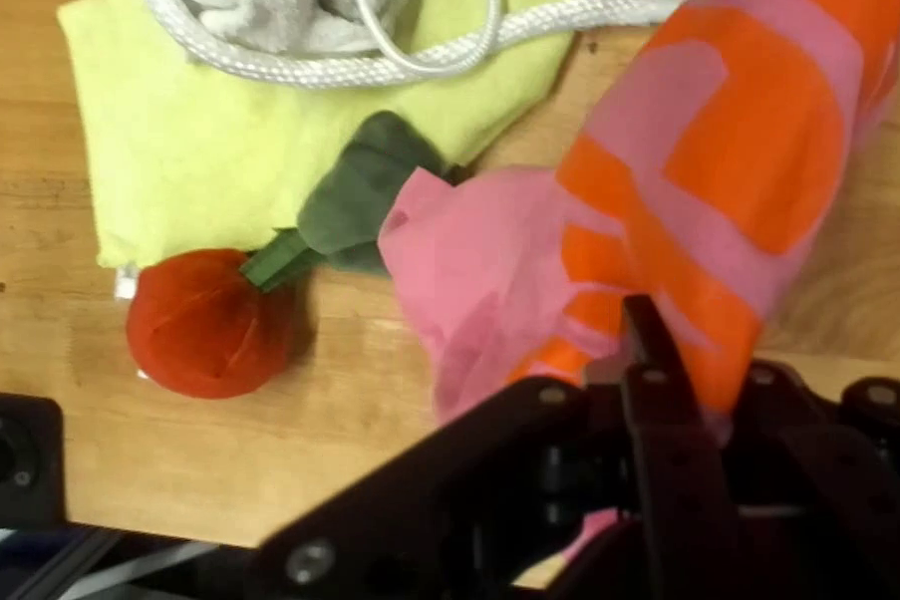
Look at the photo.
width of the round red plush in scene: 4.0 inches
the round red plush depth value: 14.1 inches
